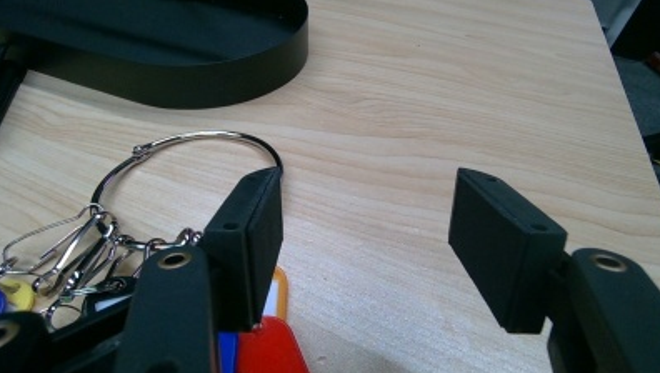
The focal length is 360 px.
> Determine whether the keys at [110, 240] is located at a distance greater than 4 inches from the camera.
Yes.
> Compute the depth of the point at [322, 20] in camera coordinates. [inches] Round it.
About 13 inches.
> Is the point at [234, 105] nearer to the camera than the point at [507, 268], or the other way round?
The point at [507, 268].
